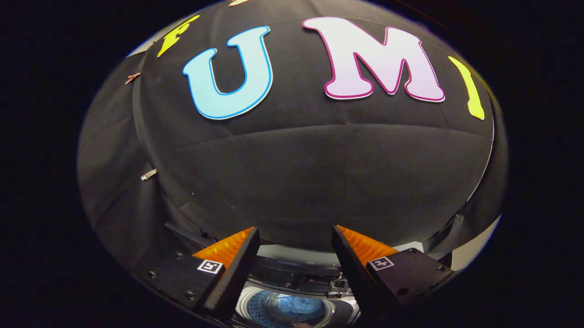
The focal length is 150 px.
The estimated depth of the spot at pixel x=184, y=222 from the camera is 0.70 m.
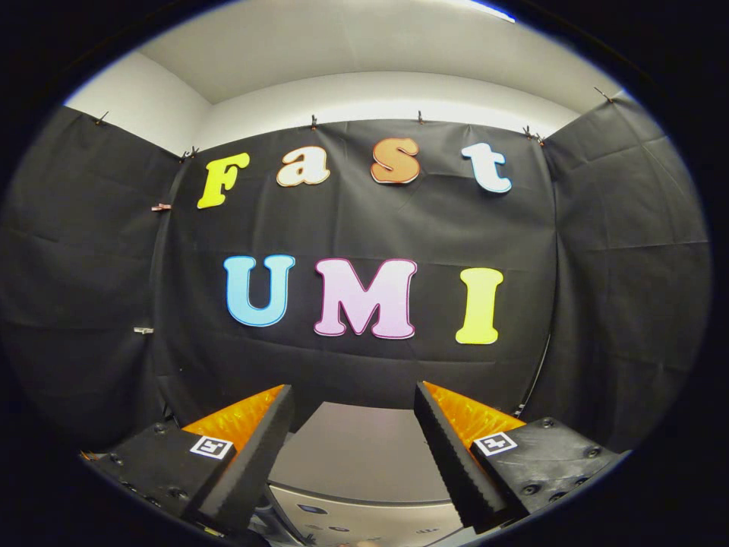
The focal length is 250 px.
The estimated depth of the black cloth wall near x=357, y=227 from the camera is 0.88 m.
